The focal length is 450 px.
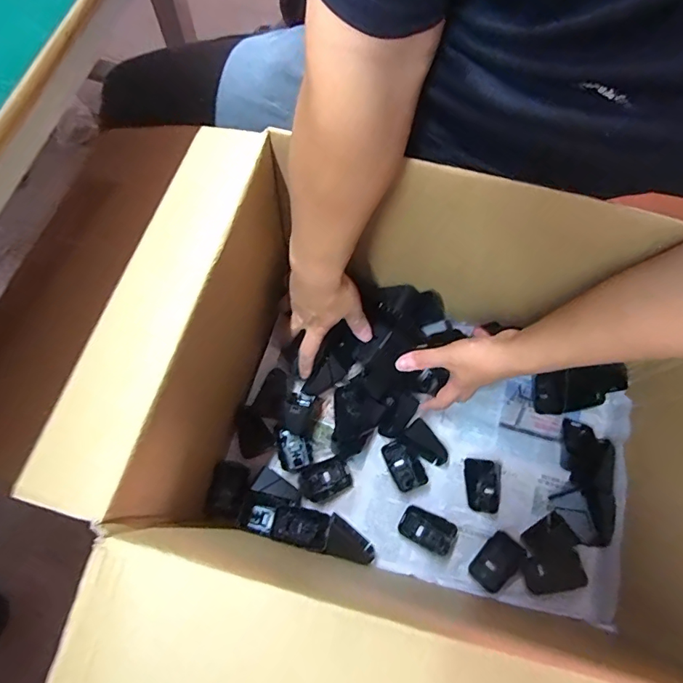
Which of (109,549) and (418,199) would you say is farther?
(418,199)

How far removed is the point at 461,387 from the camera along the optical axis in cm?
55.2

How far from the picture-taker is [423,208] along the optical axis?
1.515ft

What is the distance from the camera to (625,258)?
0.445 metres

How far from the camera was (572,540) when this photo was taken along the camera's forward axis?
57.3cm

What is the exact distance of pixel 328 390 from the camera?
643 millimetres

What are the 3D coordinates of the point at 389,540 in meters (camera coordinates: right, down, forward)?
(0.061, 0.256, 0.583)

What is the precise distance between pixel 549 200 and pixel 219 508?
0.512 meters

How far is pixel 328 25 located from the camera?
276 mm

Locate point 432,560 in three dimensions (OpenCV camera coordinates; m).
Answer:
(0.118, 0.283, 0.584)

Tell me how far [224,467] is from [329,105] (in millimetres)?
457

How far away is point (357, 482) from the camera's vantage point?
617 mm

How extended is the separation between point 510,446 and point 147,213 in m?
0.536

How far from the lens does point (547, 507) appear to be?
0.601 metres

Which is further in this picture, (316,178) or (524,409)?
(524,409)

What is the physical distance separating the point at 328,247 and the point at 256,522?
1.181ft

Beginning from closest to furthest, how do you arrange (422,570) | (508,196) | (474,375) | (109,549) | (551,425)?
(109,549) → (508,196) → (474,375) → (422,570) → (551,425)

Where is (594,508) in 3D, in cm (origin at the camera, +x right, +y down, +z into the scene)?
(32.2, 21.2, 57.5)

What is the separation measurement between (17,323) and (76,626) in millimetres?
232

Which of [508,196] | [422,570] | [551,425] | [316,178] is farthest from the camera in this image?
[551,425]

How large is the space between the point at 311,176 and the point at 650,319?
0.308 metres

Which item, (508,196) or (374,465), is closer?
(508,196)

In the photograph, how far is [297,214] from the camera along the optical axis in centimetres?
40.7
